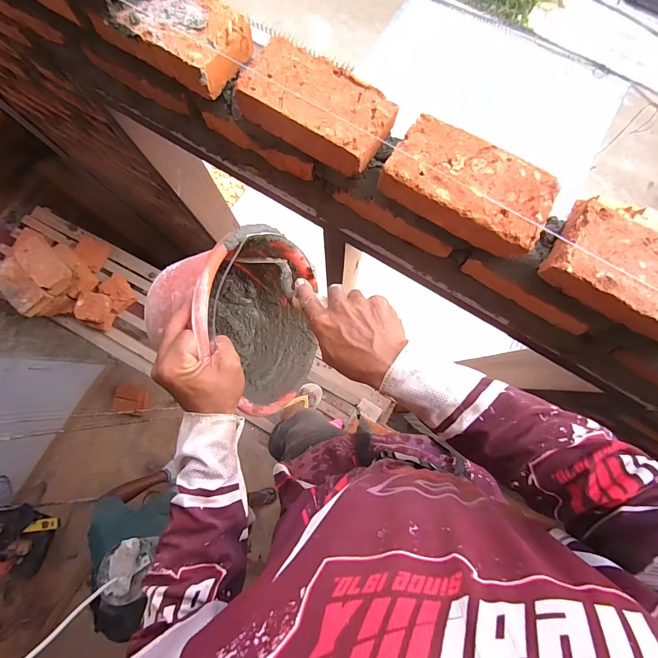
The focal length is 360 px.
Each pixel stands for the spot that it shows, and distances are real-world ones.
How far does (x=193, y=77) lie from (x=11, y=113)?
1.43 metres

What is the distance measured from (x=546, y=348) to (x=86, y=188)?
222.7 centimetres

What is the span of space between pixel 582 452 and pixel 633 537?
61 mm

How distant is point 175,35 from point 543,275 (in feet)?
1.82

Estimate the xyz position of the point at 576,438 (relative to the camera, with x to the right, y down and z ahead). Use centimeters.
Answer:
(20.1, 8.9, 28.9)

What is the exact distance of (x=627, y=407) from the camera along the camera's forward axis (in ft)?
2.20

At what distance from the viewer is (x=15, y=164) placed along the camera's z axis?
5.407ft

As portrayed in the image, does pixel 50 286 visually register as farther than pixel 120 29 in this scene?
Yes

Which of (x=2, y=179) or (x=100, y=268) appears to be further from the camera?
(x=2, y=179)

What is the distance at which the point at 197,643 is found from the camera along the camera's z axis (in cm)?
20.2

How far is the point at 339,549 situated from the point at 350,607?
56 millimetres

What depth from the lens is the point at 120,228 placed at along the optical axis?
6.947ft

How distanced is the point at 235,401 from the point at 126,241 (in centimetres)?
229.0

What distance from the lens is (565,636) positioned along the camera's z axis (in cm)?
16.4

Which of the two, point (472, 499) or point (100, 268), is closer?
point (472, 499)

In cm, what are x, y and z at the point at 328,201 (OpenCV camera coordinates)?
(0.0, -20.1, 56.1)

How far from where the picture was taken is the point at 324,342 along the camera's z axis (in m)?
0.37

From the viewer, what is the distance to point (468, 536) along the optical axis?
0.831 ft

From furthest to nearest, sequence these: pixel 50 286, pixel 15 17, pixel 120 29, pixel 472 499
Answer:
pixel 50 286, pixel 15 17, pixel 120 29, pixel 472 499

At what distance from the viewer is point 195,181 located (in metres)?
1.12

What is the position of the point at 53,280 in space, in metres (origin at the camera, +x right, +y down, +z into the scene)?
(-1.004, -0.177, 1.297)

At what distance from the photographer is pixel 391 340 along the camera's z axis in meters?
0.36

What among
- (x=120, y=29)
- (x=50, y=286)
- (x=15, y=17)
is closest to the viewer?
(x=120, y=29)
